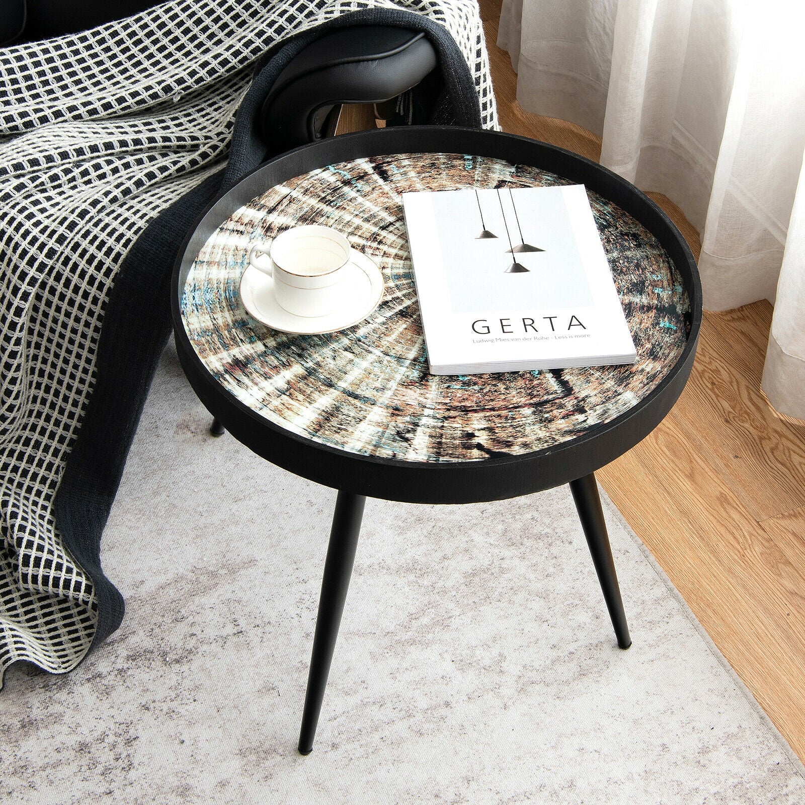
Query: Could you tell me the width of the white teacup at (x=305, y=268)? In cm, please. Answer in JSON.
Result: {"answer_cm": 9}
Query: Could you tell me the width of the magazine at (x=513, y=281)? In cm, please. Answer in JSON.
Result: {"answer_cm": 22}
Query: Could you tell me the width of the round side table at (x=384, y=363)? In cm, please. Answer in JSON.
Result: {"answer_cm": 52}
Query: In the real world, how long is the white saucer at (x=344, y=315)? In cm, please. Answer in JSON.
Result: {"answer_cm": 14}
